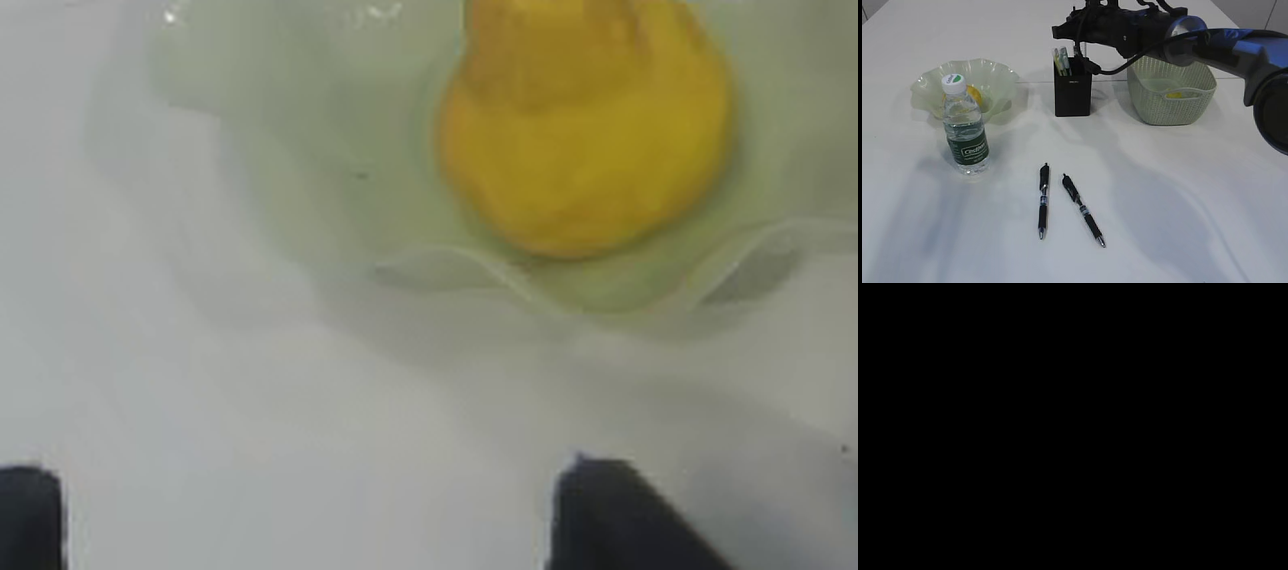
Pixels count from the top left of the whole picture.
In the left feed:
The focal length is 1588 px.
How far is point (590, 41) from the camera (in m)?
0.367
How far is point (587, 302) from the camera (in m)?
0.400
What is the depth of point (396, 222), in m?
0.429
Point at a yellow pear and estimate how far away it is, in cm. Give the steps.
Position in the image: (580, 99)
Edges: (461, 58), (715, 180)
Size in pixels = √((715 − 461)² + (180 − 58)²) = 282 px
True size ≈ 7.0 cm
Depth = focal length × true size ÷ size in pixels = 1588 × 7.0 ÷ 282 = 39.4 cm
